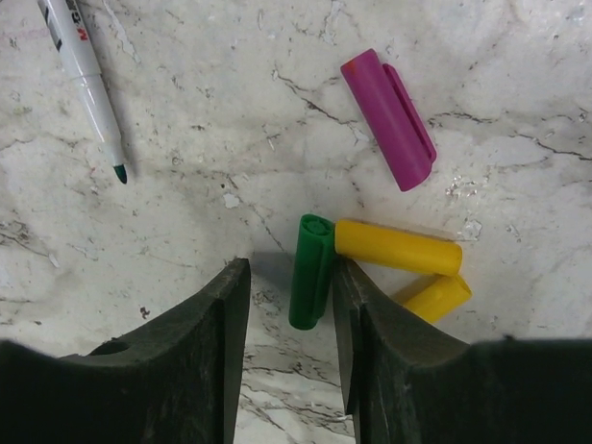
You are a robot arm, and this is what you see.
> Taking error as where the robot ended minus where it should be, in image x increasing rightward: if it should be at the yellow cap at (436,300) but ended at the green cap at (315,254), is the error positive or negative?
negative
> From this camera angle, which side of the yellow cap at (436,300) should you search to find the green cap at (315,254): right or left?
left
